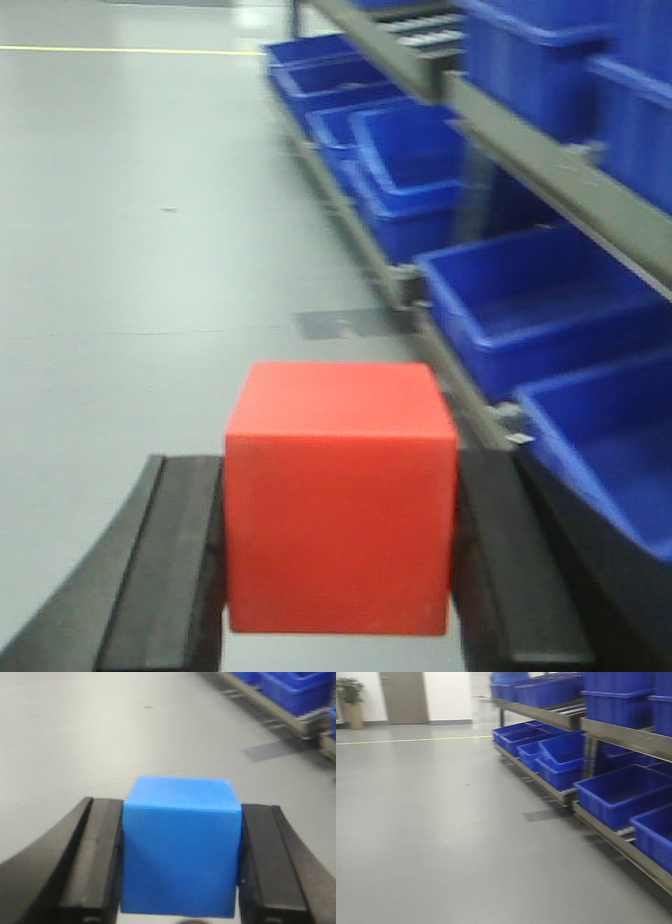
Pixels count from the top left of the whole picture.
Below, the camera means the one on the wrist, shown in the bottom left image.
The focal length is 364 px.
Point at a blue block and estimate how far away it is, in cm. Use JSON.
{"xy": [179, 845], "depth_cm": 11.1}
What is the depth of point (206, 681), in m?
2.68
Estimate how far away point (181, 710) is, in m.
2.31
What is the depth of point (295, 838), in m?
0.11
